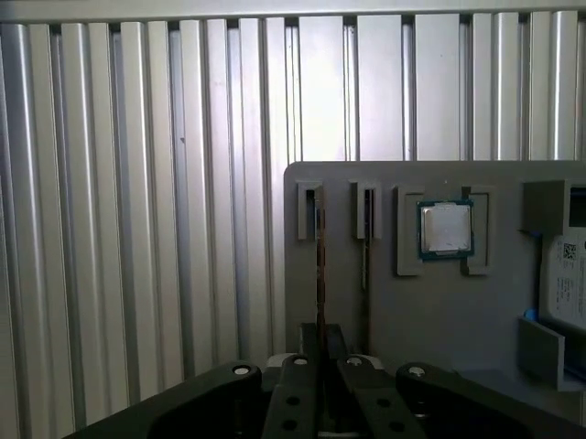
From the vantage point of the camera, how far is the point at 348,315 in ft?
0.808

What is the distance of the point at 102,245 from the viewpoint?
0.248m

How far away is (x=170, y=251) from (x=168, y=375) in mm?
88

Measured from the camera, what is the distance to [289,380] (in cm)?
10.4

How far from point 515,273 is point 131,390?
11.01 inches

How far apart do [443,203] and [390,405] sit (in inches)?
6.68

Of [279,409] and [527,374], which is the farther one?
[527,374]

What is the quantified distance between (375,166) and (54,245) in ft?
0.743

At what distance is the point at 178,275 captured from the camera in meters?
0.249

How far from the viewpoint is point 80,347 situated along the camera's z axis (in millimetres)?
253

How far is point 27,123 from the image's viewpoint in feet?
0.797

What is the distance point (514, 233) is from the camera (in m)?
0.243

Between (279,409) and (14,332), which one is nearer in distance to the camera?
(279,409)

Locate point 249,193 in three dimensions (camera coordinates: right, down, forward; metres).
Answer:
(-0.030, -0.020, 0.246)

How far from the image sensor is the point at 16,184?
24.5 cm

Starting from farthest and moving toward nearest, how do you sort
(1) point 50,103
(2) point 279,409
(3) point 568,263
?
1. (1) point 50,103
2. (3) point 568,263
3. (2) point 279,409

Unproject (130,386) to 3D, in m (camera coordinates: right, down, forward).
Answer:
(-0.116, 0.116, 0.254)
